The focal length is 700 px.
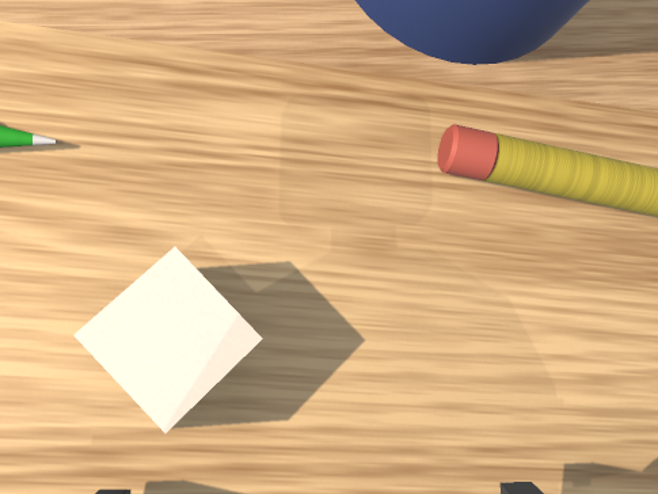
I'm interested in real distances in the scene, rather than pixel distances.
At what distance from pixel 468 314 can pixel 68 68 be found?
11.8 centimetres

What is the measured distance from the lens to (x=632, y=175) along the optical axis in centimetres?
18.4

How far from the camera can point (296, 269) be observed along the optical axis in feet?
0.568

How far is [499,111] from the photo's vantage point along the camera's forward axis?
195 millimetres

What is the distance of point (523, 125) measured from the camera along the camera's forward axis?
0.642 ft

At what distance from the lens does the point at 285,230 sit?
17.5cm

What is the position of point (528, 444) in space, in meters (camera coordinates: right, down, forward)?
(0.049, 0.049, 0.176)

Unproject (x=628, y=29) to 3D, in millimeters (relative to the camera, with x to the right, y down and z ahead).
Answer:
(91, -66, 212)

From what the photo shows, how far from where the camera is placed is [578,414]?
0.593 feet

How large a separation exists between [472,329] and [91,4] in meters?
0.128

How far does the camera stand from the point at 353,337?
0.566 feet

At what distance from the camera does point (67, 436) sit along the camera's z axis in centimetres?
15.4
